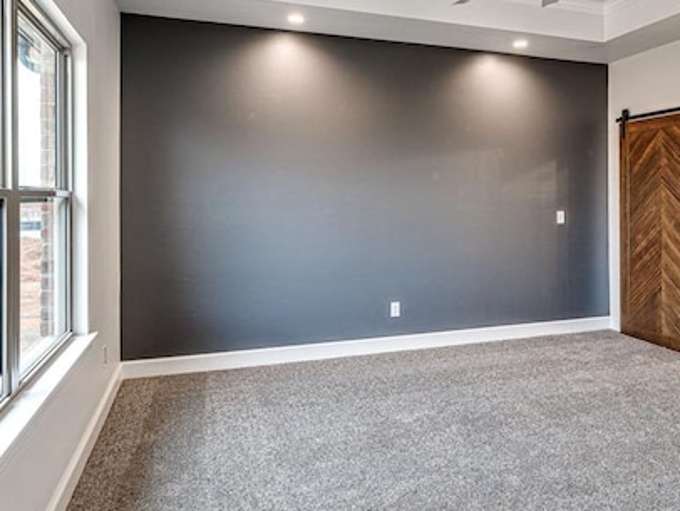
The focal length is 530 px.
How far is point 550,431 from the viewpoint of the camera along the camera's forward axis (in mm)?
2944

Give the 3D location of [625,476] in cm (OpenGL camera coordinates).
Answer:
(131, -100, -246)

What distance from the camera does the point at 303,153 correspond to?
4167 mm

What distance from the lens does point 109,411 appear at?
3.38 meters

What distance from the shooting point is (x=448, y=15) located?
3765 millimetres

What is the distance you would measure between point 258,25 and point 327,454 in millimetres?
3042

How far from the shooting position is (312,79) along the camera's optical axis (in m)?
4.13

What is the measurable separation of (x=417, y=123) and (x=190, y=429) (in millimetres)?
2850

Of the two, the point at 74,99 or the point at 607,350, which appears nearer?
the point at 74,99

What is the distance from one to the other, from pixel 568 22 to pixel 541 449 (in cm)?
329

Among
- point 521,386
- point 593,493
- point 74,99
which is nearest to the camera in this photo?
point 593,493

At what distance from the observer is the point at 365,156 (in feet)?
14.1

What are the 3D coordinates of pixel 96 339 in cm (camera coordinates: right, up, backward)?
(-132, -44, -308)

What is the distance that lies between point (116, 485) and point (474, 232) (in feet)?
10.7

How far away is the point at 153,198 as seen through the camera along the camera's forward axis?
3.96 meters

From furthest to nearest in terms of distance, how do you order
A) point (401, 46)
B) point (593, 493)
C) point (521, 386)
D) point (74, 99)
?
point (401, 46) > point (521, 386) > point (74, 99) > point (593, 493)

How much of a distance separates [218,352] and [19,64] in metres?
2.59

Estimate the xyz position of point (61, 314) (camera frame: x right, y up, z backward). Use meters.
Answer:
(-1.40, -0.28, -2.85)

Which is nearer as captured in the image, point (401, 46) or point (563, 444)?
point (563, 444)

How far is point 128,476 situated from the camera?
263 centimetres

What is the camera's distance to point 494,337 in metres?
4.76

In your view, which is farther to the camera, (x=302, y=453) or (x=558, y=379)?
(x=558, y=379)

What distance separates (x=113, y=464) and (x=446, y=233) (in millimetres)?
2948
